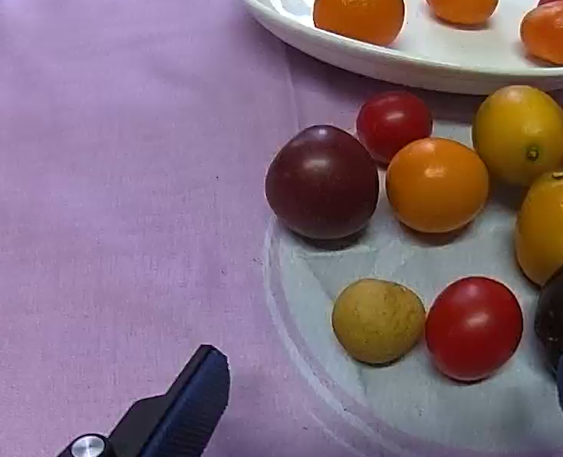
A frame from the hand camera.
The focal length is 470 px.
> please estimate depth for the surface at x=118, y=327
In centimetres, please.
15.6 centimetres
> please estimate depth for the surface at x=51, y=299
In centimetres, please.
16.5 centimetres
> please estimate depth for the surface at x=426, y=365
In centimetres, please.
13.7 centimetres
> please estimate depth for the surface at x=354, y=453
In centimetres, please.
12.3 centimetres
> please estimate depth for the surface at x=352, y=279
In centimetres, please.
16.0 centimetres
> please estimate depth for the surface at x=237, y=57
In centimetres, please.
24.6 centimetres
